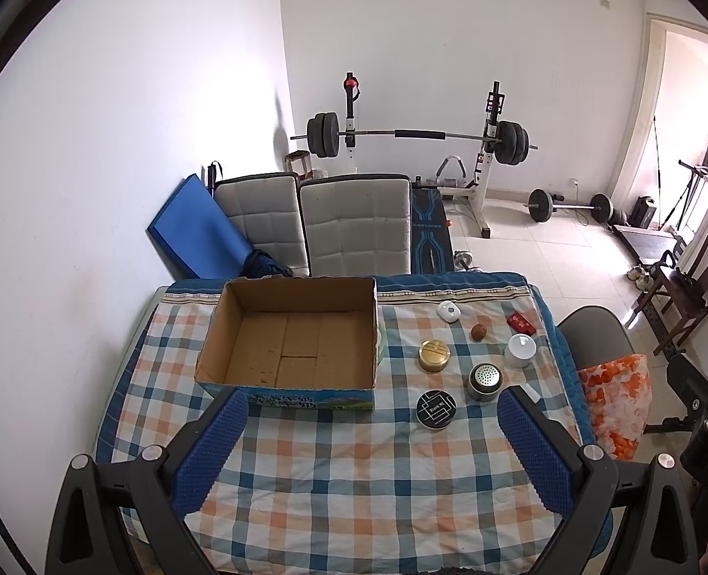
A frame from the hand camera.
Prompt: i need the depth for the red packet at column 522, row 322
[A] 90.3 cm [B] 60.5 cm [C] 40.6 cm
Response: [B]

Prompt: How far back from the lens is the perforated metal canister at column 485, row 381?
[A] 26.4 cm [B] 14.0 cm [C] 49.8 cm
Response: [C]

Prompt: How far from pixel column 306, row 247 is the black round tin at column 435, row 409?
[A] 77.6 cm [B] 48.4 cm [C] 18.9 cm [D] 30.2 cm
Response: [A]

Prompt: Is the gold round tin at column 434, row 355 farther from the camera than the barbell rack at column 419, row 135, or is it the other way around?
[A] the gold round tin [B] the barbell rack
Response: [B]

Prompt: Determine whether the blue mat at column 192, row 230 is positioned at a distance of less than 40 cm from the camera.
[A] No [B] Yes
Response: [A]

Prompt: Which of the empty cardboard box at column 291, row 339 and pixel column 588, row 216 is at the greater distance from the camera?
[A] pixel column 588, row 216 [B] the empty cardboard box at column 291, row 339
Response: [A]

